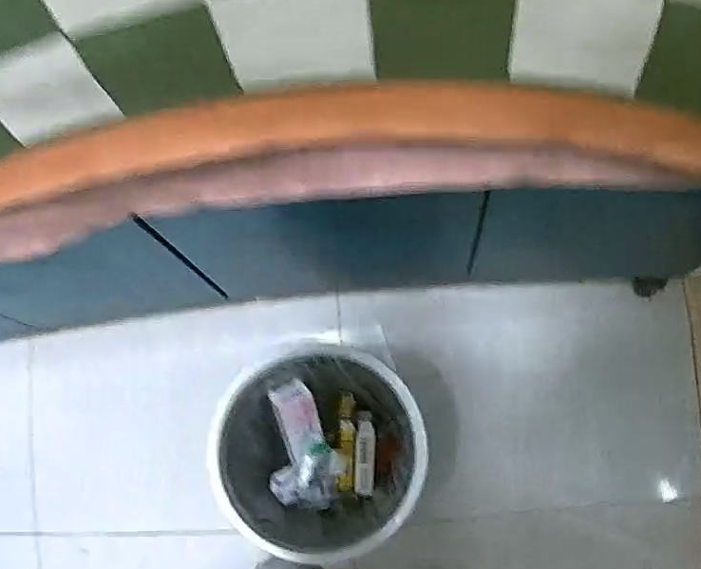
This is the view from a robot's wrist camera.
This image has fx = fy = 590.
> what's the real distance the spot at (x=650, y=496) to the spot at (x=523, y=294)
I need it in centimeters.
38.1 cm
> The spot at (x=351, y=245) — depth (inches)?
26.7 in
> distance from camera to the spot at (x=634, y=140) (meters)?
0.331 m
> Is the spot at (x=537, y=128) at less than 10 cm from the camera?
no
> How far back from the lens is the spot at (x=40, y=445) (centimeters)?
92.7 cm
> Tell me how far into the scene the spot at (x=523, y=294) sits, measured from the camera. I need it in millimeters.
909 mm
